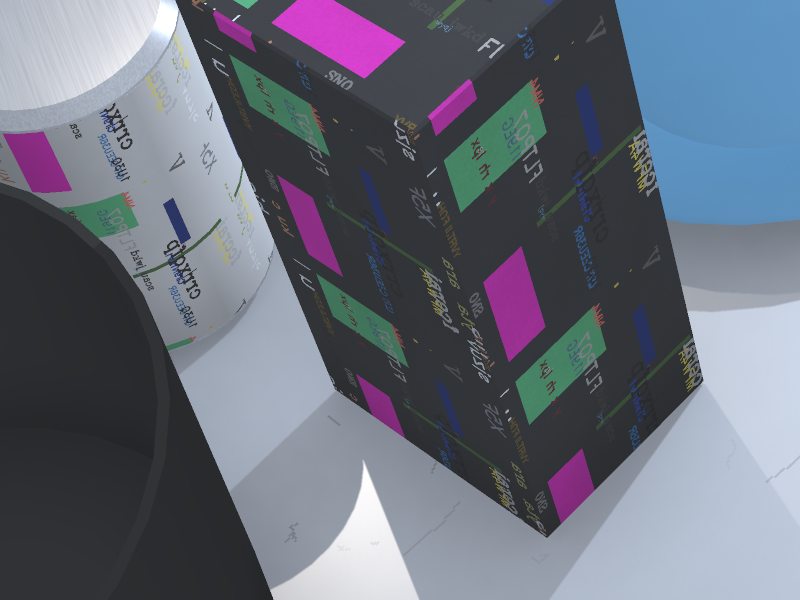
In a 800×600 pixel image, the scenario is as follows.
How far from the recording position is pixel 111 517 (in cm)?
76.7

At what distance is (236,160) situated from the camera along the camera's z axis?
0.78 meters

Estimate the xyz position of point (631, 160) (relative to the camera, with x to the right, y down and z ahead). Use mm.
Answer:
(58, -35, 675)

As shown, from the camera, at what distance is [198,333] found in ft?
2.62

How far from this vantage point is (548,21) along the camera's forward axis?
0.62 metres

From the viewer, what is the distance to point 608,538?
73.0cm

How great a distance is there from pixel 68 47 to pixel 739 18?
8.60 inches

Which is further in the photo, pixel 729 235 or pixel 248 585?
pixel 729 235

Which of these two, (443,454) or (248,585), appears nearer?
(248,585)

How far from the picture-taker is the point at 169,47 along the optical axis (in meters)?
0.73

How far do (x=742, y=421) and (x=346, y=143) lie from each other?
16.4cm

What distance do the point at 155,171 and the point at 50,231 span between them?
0.06 m

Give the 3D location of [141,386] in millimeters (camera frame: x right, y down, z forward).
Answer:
(-71, 24, 736)

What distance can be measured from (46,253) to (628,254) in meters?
0.15

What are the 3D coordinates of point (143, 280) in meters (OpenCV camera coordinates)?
(-0.074, -0.006, 0.775)

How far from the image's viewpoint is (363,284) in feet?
2.30

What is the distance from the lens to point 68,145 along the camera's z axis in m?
0.73

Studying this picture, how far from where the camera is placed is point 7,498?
78.0 centimetres

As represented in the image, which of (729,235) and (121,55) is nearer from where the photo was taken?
(121,55)

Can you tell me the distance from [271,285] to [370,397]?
6.7cm

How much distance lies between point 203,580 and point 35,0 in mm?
184
